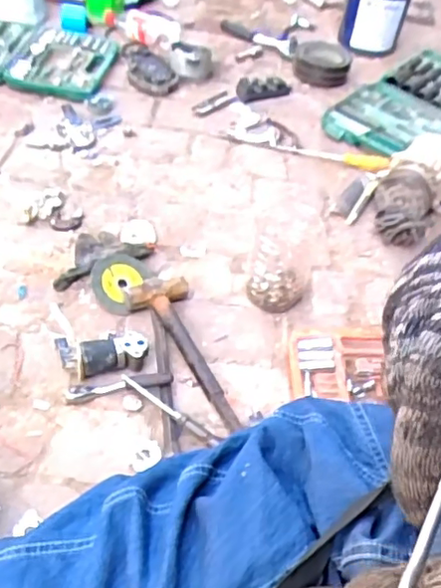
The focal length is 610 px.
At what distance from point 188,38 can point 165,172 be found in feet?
1.643

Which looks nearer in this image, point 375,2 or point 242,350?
point 242,350

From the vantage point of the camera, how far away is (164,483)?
0.451m

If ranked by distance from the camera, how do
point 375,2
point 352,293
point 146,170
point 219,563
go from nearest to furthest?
point 219,563, point 352,293, point 146,170, point 375,2

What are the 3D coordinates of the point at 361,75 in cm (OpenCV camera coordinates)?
(33.3, -50.9, 149.8)

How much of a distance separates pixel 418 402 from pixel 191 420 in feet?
2.159

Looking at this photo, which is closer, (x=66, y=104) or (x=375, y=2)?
(x=66, y=104)

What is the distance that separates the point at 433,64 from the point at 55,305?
1.159m

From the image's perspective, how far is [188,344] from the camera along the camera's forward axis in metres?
0.897

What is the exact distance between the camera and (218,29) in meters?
1.572

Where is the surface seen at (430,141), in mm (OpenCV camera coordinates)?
(411, -294, 1230)

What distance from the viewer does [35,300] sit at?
947 mm

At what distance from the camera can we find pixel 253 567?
363mm

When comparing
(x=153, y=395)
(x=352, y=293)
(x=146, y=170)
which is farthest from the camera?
(x=146, y=170)

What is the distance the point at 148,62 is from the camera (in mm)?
1366

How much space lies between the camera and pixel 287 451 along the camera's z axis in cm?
41.4

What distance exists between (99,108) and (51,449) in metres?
0.765

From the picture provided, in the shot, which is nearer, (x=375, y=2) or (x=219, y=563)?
(x=219, y=563)

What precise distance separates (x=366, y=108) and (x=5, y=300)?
0.906 metres

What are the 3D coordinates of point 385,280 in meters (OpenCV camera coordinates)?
(0.293, -0.023, 1.086)

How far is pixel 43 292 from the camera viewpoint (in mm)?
958

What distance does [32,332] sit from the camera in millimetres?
903

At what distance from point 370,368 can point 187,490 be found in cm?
55.9
